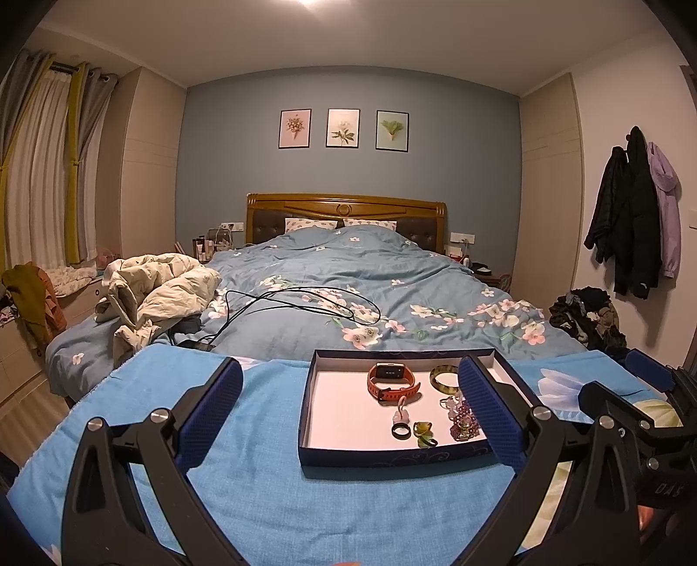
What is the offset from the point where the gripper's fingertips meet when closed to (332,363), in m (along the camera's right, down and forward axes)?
(-0.027, 0.088, 0.258)

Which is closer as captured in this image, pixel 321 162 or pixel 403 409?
pixel 403 409

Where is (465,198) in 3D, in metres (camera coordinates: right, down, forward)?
(1.099, -0.793, 2.306)

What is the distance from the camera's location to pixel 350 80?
204.4 cm

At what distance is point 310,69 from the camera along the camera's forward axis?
79.39 inches

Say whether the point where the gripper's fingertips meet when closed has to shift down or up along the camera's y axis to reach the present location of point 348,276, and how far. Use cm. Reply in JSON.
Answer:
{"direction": "up", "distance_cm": 6.0}

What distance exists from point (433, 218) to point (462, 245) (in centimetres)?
42.1

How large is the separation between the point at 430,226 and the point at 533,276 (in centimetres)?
111.2

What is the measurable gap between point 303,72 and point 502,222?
249.7cm

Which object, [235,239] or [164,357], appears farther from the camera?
[235,239]

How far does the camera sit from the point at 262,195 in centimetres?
233.9

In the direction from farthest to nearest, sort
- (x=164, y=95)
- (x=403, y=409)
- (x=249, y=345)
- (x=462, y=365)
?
(x=164, y=95), (x=249, y=345), (x=403, y=409), (x=462, y=365)

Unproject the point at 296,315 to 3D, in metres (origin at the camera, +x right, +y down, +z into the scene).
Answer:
(-0.137, 0.085, 0.666)

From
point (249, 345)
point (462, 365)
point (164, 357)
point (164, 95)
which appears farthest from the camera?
point (164, 95)

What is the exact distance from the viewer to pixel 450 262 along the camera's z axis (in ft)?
5.148

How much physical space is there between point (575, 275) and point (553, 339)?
1.401 metres

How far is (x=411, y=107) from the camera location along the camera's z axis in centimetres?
209.8

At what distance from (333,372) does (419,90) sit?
2.674 meters

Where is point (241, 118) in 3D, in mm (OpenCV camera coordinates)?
(-1093, -1638, 2166)

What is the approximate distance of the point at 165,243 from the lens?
2323mm

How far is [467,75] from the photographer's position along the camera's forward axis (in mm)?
1840

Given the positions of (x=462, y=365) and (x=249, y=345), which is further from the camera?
(x=249, y=345)

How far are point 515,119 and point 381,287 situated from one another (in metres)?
2.507

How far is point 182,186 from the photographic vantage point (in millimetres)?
2354

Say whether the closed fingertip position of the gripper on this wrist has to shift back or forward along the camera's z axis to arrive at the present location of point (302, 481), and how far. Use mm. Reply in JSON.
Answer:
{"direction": "forward", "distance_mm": 69}

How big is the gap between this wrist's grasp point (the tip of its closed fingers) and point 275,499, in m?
0.178

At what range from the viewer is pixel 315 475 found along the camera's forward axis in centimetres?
20.9
